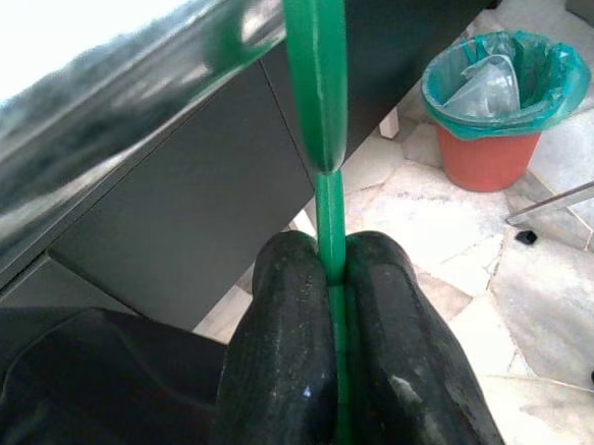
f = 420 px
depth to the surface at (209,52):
0.08 metres
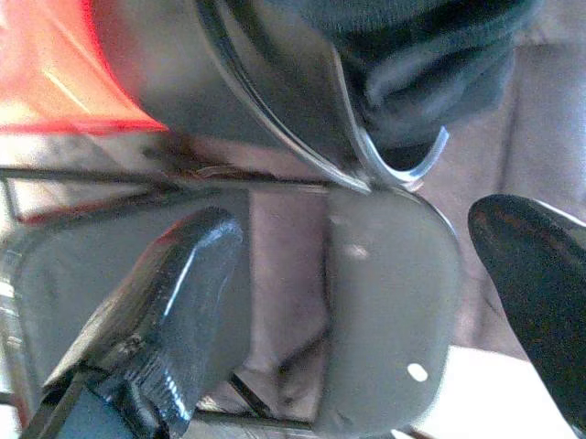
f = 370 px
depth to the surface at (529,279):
0.08 metres
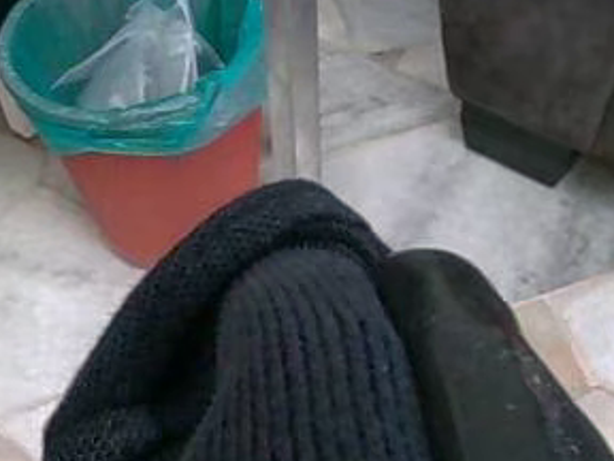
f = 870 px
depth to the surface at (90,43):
0.88 metres
